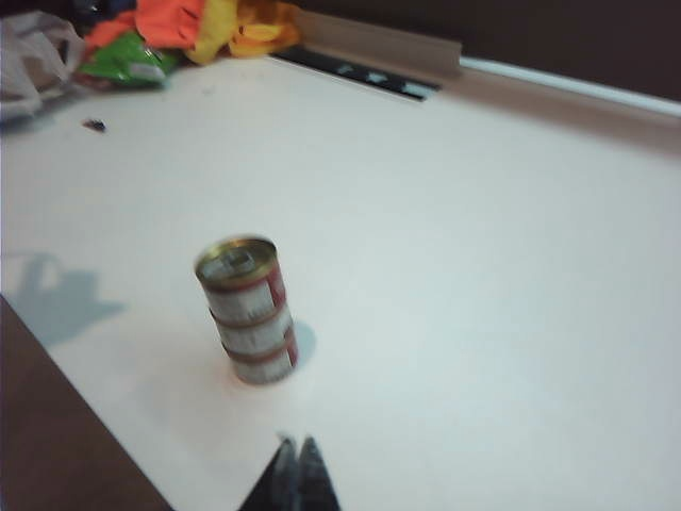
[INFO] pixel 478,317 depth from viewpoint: 406 mm
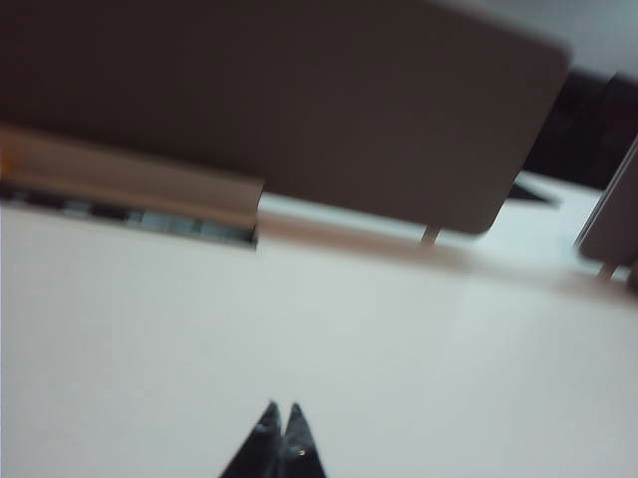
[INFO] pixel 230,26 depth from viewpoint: 572 mm
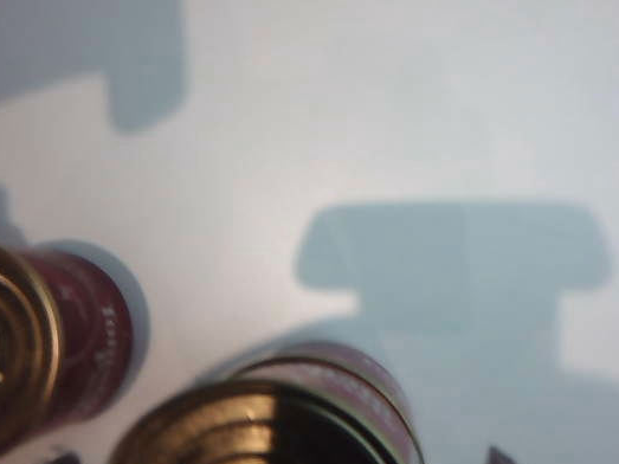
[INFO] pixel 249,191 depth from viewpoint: 158 mm
